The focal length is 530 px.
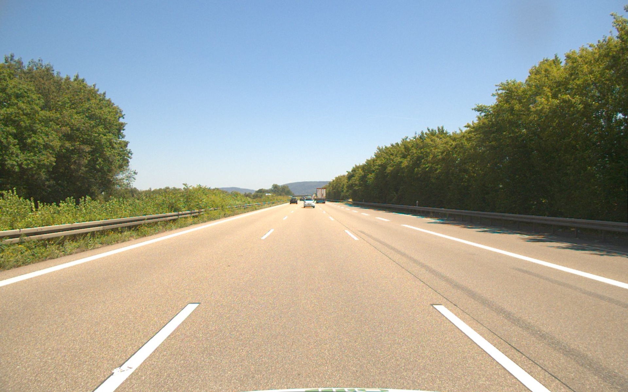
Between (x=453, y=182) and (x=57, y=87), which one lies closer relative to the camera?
(x=453, y=182)

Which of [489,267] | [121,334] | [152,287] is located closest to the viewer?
[121,334]

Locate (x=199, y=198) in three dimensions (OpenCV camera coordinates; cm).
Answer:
(-781, 36, 3430)

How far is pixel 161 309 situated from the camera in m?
7.10

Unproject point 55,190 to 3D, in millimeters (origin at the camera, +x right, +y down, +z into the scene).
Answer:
(-32240, -268, 64652)

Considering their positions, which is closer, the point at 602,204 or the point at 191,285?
the point at 191,285

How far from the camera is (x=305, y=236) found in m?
20.3

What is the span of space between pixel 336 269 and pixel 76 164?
206 ft

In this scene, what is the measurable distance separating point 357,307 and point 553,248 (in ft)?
36.9

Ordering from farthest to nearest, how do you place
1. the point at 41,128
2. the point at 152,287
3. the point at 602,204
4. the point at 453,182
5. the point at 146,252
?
1. the point at 41,128
2. the point at 453,182
3. the point at 602,204
4. the point at 146,252
5. the point at 152,287

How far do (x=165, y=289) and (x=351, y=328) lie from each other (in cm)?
381

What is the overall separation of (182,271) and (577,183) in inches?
908

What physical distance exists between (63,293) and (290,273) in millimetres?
4095

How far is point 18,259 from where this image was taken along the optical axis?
36.7 feet

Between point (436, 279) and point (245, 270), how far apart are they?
3.82 m

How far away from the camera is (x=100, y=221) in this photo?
1723cm

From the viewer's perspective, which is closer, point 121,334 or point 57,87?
point 121,334

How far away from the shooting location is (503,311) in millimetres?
7110

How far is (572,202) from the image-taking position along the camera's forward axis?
27.9 meters

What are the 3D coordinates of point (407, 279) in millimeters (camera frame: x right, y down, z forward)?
(1644, 1540, 9830)

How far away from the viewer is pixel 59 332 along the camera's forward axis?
588 cm

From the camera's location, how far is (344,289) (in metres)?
8.80

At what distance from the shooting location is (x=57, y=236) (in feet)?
46.6
